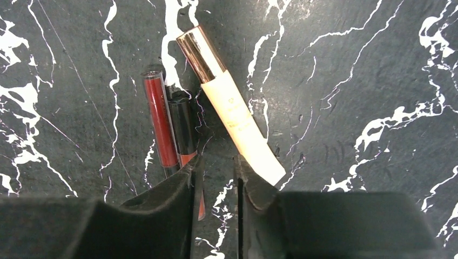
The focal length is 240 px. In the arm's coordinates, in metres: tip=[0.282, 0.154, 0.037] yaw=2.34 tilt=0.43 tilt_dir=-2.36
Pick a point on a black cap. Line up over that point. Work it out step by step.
Black cap: pixel (185, 134)
Going straight down, the gripper lands at: (218, 140)
Offset right in the image ≈ -0.021 m
Offset up in the image ≈ 0.011 m
Image right, in the arm's axes = (cos(yaw), sin(yaw)) = (cos(2.34), sin(2.34)) = (-0.696, 0.718)
Image up, in the arm's axes = (-sin(yaw), cos(yaw)) = (-0.718, -0.696)
Move = offset right × image right + offset up × image up = -0.021 × (-0.696, 0.718) + 0.011 × (-0.718, -0.696) = (0.007, -0.023) m
New position = tip + move = (0.282, 0.154) + (0.007, -0.023) = (0.289, 0.131) m
Length of the move = √(0.007² + (-0.023)²) = 0.024 m
Lined up to begin with (within 0.02 m)? 0.024 ≥ 0.02, so no
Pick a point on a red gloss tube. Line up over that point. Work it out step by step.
Red gloss tube: pixel (153, 78)
Going straight down, the gripper lands at: (218, 140)
Offset right in the image ≈ -0.038 m
Offset up in the image ≈ 0.049 m
Image right, in the arm's axes = (cos(yaw), sin(yaw)) = (cos(2.34), sin(2.34)) = (-0.696, 0.718)
Image up, in the arm's axes = (-sin(yaw), cos(yaw)) = (-0.718, -0.696)
Move = offset right × image right + offset up × image up = -0.038 × (-0.696, 0.718) + 0.049 × (-0.718, -0.696) = (-0.009, -0.061) m
New position = tip + move = (0.282, 0.154) + (-0.009, -0.061) = (0.273, 0.093) m
Length of the move = √((-0.009)² + (-0.061)²) = 0.062 m
Lined up to begin with (within 0.02 m)? 0.062 ≥ 0.02, so no
